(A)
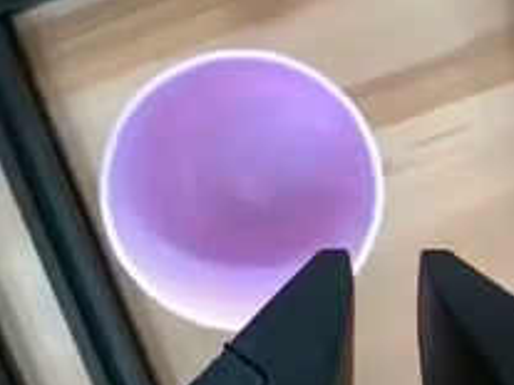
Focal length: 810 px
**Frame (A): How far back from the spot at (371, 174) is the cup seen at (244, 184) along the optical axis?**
8.0 cm

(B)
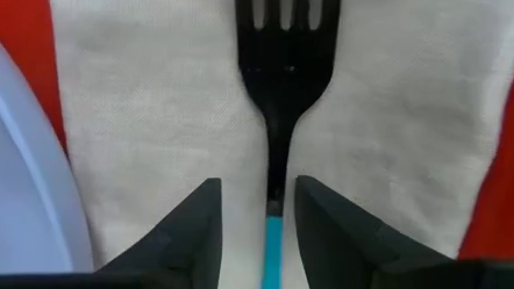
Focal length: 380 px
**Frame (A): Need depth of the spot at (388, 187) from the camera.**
33.9 cm

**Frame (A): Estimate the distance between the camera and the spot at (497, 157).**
33.0 cm

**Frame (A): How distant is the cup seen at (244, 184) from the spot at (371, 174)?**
8.9 cm

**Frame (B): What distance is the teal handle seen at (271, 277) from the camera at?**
12.5 cm

